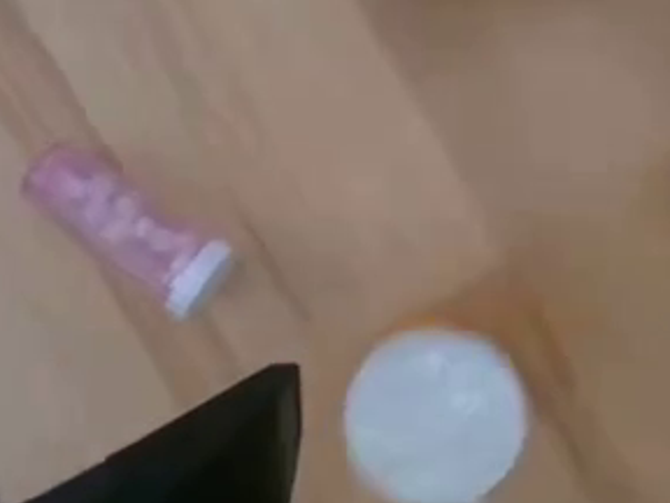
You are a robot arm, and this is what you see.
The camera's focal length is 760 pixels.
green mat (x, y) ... not visible
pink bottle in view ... YES
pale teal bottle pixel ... no pale teal bottle visible
